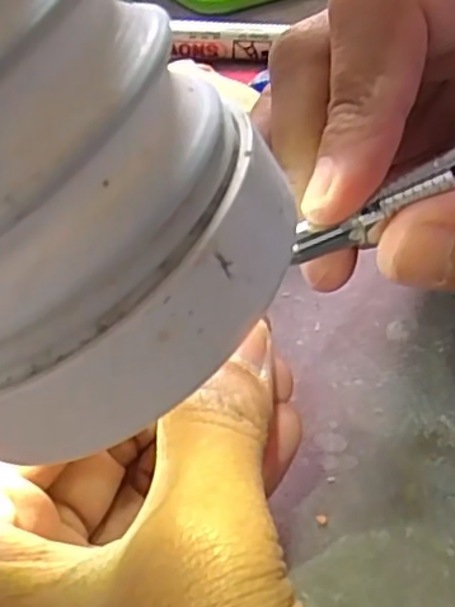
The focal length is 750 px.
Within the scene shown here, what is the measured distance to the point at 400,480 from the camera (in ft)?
0.620

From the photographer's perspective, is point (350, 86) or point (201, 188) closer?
point (201, 188)

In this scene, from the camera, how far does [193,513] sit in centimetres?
10.5

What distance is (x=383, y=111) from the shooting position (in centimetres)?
14.2

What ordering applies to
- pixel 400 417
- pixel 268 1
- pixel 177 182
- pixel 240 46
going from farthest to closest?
pixel 268 1, pixel 240 46, pixel 400 417, pixel 177 182

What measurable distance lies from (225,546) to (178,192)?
48 mm

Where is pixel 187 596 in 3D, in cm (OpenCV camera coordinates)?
(-0.5, 3.7, 9.5)

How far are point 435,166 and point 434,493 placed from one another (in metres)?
0.081

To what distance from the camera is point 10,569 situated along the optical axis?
111 millimetres

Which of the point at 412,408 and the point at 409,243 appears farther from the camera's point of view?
the point at 412,408

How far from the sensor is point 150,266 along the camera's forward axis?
86mm

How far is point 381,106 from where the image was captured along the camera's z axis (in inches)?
5.58

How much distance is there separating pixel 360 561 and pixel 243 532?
3.14 inches

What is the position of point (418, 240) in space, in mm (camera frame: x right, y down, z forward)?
(36, -12, 144)

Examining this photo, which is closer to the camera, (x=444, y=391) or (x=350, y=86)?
(x=350, y=86)

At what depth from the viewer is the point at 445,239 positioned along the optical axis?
0.145 metres

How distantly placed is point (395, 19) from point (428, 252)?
0.144ft

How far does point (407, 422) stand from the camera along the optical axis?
202 mm

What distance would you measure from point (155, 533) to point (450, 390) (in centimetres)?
12.8

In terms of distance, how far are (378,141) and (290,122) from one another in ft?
0.077

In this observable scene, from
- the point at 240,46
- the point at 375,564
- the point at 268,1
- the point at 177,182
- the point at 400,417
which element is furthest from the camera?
the point at 268,1

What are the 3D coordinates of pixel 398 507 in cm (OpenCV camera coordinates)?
(4.1, 4.9, 18.4)

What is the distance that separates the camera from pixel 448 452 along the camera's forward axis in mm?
195
